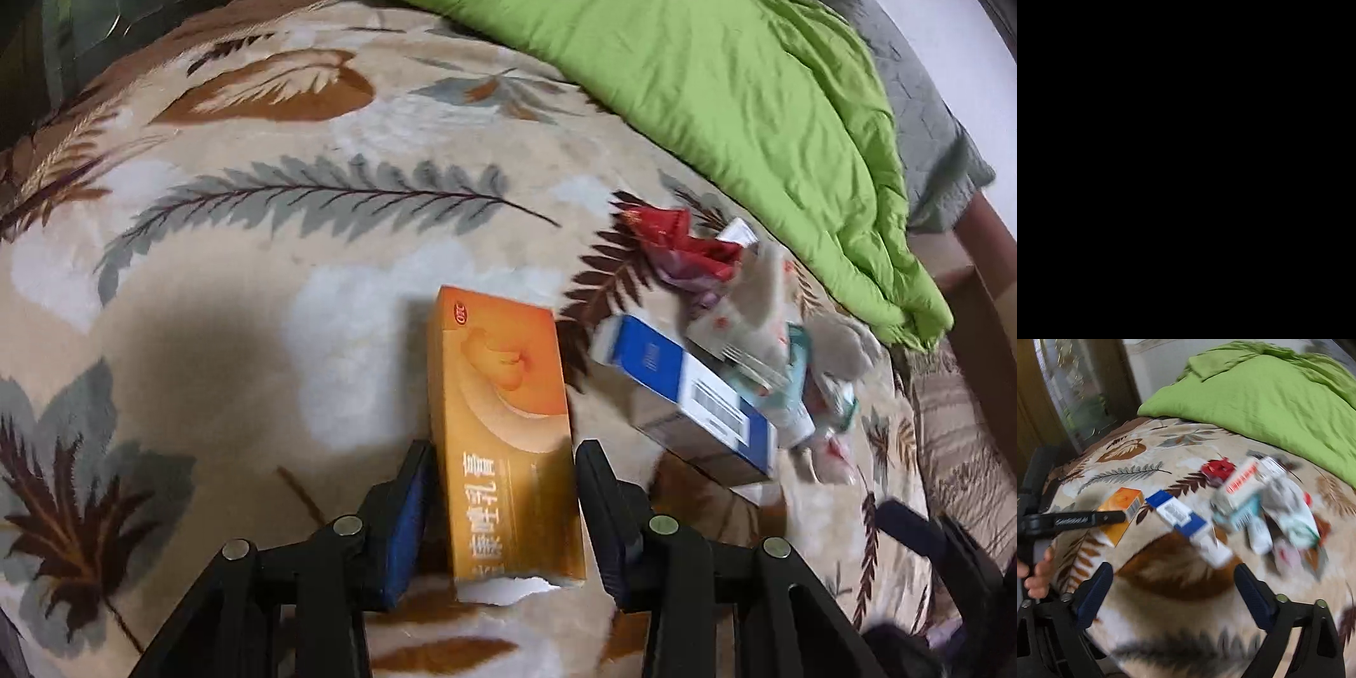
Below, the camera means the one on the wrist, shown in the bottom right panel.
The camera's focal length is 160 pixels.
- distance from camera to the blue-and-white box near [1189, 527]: 0.20 metres
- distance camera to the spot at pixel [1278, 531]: 0.18 metres
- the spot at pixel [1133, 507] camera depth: 0.25 metres
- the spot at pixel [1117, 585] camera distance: 0.18 metres
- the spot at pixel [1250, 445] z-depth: 0.40 metres
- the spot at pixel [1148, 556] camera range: 0.21 metres
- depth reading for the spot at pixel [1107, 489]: 0.32 metres
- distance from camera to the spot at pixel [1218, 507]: 0.22 metres
